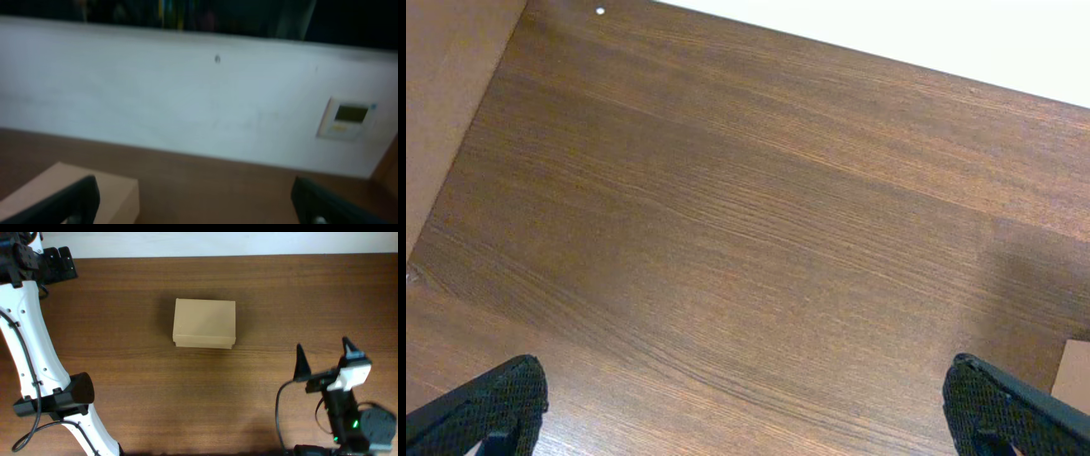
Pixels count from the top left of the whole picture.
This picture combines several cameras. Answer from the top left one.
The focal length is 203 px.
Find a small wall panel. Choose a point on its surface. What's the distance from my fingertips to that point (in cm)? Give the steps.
Where the fingertips would meet: pixel (196, 185), depth: about 9.5 cm
Small wall panel: pixel (349, 117), depth: about 58.3 cm
Ahead = object depth - fingertip depth = 58.3 - 9.5 = 48.8 cm
Right of the fingertips: about 44.5 cm
Down from the fingertips: about -1.7 cm
Distance = sqrt(ahead^2 + right^2 + down^2) = sqrt(48.8^2 + 44.5^2 + (-1.7)^2) = 66.1 cm
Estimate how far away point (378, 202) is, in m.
0.569
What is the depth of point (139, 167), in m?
0.613
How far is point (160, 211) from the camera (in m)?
0.475
